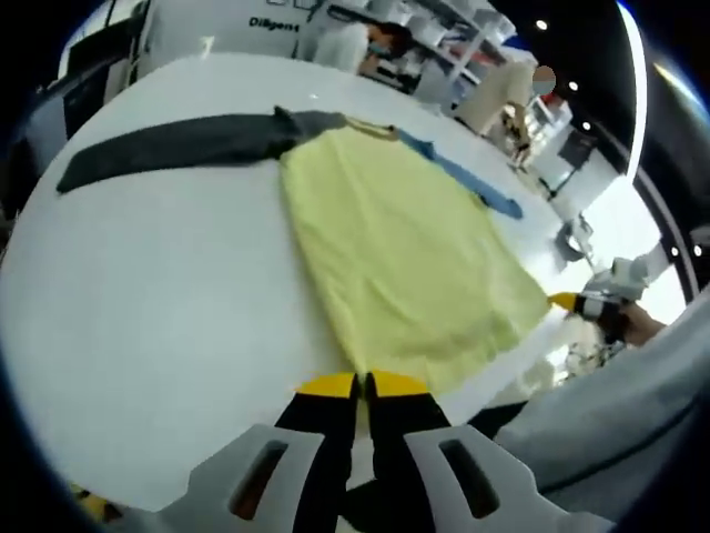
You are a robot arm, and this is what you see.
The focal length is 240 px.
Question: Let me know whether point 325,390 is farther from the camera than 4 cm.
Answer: Yes

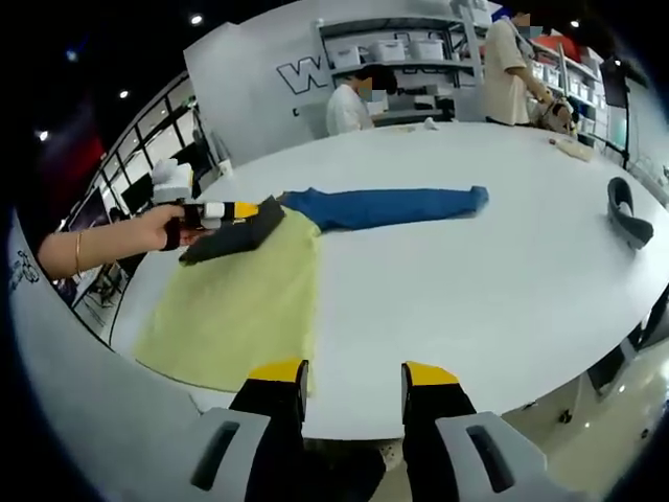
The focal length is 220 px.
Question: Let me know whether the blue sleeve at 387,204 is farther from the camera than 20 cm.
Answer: Yes

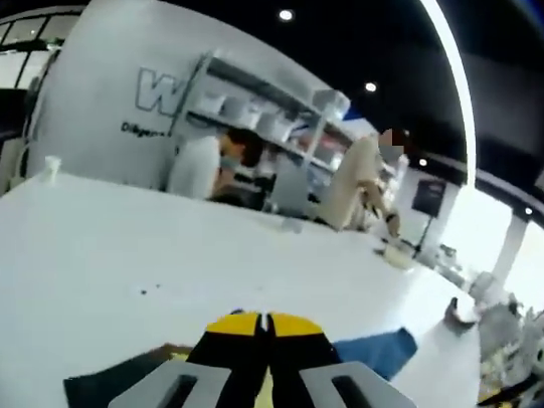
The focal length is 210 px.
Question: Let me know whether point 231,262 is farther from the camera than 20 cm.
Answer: Yes

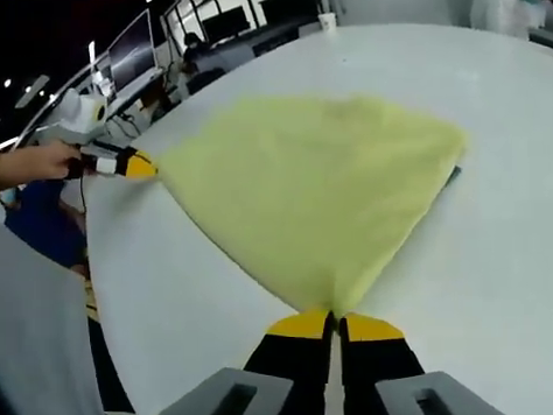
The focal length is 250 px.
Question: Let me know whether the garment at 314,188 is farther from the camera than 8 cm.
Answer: Yes

